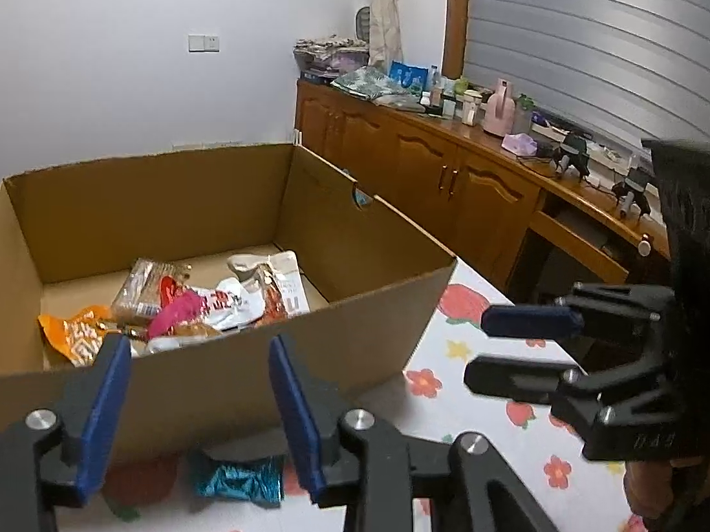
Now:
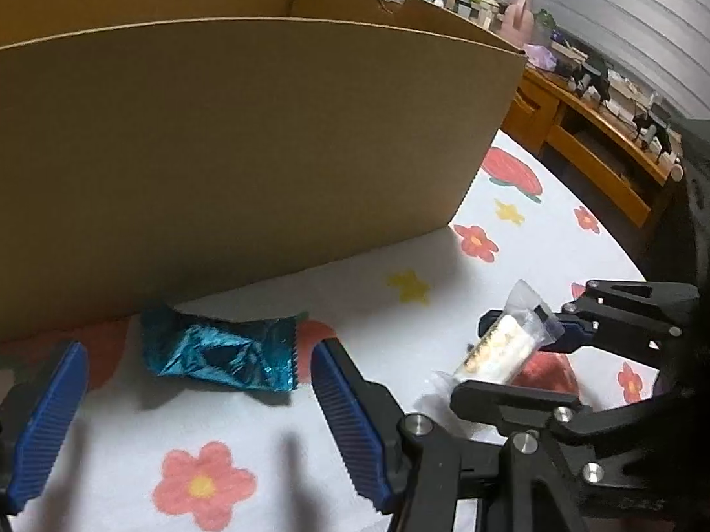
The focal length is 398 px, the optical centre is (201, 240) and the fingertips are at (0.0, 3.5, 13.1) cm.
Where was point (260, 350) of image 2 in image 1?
[260, 478]
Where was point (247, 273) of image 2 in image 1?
[251, 425]
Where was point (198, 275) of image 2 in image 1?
[219, 428]
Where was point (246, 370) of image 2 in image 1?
[253, 490]
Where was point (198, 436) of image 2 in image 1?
[224, 528]
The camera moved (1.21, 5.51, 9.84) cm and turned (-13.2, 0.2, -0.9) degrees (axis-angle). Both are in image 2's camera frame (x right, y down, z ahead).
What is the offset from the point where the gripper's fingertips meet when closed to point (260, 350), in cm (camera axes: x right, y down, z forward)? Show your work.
Same point in image 1: (260, 478)
Lens distortion: too large to triangulate
Depth ≈ 14.8 cm
Right of the camera = (x − centre x) × depth ÷ focal length = (260 − 201) × 14.8 ÷ 398 = 2.2 cm
Down from the camera = (y − centre y) × depth ÷ focal length = (350 − 240) × 14.8 ÷ 398 = 4.1 cm
Offset = (right, down, depth) − fingertips = (2.2, 4.1, 14.8) − (0.0, 3.5, 13.1) = (2.2, 0.6, 1.7) cm
Between the fingers? maybe
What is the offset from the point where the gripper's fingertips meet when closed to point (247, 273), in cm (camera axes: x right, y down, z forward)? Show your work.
Same point in image 1: (251, 425)
Lens distortion: too large to triangulate
Depth ≈ 17.4 cm
Right of the camera = (x − centre x) × depth ÷ focal length = (247 − 201) × 17.4 ÷ 398 = 2.0 cm
Down from the camera = (y − centre y) × depth ÷ focal length = (273 − 240) × 17.4 ÷ 398 = 1.4 cm
Offset = (right, down, depth) − fingertips = (2.0, 1.4, 17.4) − (0.0, 3.5, 13.1) = (2.0, -2.1, 4.3) cm
Between the fingers? no
